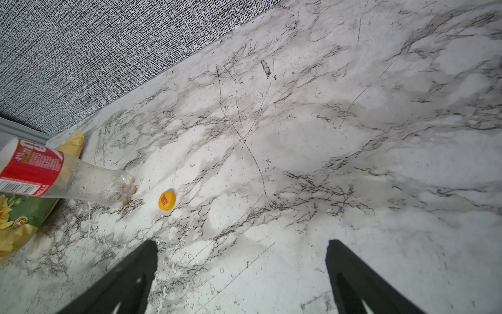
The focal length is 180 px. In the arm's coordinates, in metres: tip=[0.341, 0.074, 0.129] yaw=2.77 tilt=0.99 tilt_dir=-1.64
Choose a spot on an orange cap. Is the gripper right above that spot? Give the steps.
Orange cap: pixel (168, 197)
Spot straight below the gripper: (289, 249)
Offset right in the picture ≈ -0.187 m
Offset up in the picture ≈ 0.066 m
Picture right, in the arm's axes = (cos(yaw), sin(yaw)) = (cos(2.77), sin(2.77)) = (-0.932, 0.363)
Picture up, in the arm's axes = (-sin(yaw), cos(yaw)) = (-0.363, -0.932)
Move = offset right · picture right + offset up · picture up = -0.187 · (-0.932, 0.363) + 0.066 · (-0.363, -0.932) = (0.150, -0.129) m
New position = tip + move = (0.341, 0.074) + (0.150, -0.129) = (0.491, -0.055) m
Length of the move = √(0.150² + (-0.129)²) = 0.198 m
Lined up (within 0.02 m)? 0.198 ≥ 0.02, so no
